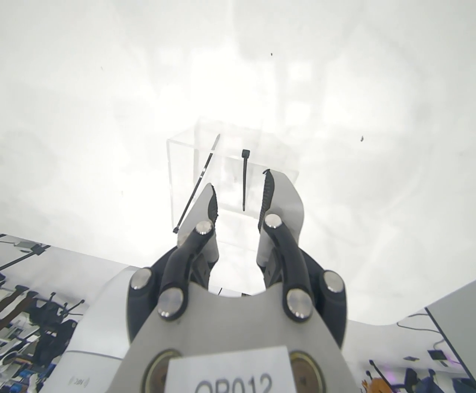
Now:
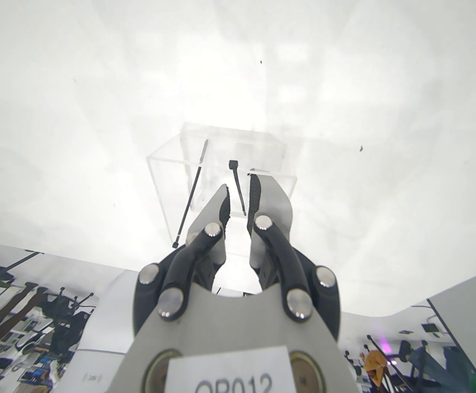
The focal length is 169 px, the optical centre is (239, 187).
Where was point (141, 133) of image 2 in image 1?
[158, 126]
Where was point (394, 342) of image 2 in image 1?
[399, 370]
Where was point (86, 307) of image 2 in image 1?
[75, 315]
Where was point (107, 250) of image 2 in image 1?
[110, 244]
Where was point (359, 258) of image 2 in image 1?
[358, 259]
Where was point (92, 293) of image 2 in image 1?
[83, 300]
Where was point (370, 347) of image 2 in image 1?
[373, 374]
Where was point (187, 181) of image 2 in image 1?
[194, 174]
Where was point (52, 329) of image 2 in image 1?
[37, 337]
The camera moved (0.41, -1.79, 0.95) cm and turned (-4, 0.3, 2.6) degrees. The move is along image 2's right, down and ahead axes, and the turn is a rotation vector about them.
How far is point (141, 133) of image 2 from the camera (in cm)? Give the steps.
In image 1: (158, 126)
Lens distortion: small
Without the rotation = (158, 126) rotated by (4, -0.3, -2.6) degrees = (152, 116)
Shift in y = 116 - 133 = -17 px
Pixels from centre = 116 - 187 = -71 px
Depth = (focal length × move down - pixels from centre × move ahead) / shift = (169 × (-1.79) - (-71) × 0.95) / (-17) = (-302.51 - (-67.45)) / (-17) = -235.06 / (-17) = 13.8 cm
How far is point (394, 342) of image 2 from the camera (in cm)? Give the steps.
In image 1: (399, 370)
Lens distortion: small
Without the rotation = (399, 370) rotated by (4, -0.3, -2.6) degrees = (394, 339)
Shift in y = 339 - 342 = -3 px, too small to triangulate
Depth ≈ 244.4 cm
